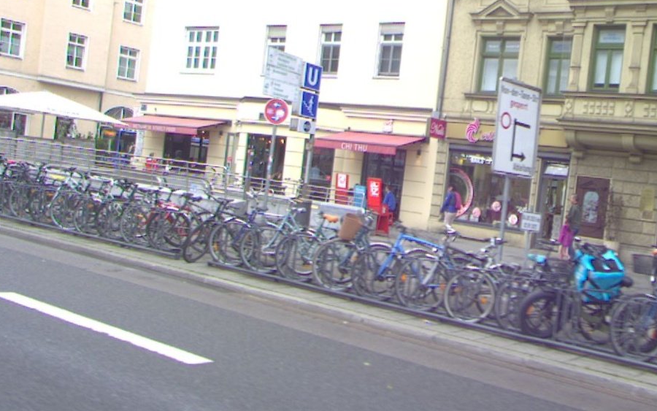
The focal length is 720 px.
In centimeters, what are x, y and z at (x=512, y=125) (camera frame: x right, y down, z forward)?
(324, -137, 1234)

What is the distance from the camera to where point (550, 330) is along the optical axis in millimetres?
7654

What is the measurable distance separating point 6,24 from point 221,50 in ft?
95.8

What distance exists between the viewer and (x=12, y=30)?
1972 inches

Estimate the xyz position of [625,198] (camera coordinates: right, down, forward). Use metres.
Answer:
(8.30, -0.18, 19.18)

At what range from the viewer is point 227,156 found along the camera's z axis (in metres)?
28.8

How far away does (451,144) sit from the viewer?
23213 millimetres

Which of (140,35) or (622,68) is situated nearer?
(622,68)

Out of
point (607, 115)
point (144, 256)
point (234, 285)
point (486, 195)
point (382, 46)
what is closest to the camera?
point (234, 285)

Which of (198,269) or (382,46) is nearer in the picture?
(198,269)

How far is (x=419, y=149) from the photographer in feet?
79.2

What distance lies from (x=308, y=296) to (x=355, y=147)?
1462 cm

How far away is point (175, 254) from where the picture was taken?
1196 centimetres

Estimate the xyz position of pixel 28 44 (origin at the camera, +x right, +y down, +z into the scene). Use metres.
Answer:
(-18.70, -9.91, 50.52)

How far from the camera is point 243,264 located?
36.7ft

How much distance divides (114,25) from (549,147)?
132ft

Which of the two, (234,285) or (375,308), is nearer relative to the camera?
(375,308)

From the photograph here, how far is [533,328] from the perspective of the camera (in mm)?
7784

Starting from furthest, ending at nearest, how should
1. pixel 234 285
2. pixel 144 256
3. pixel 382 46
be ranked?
1. pixel 382 46
2. pixel 144 256
3. pixel 234 285

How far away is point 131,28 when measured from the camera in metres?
54.1

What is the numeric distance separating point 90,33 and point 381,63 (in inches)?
1269

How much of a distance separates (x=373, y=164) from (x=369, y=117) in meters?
1.60

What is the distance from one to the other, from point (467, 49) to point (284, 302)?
1580 cm
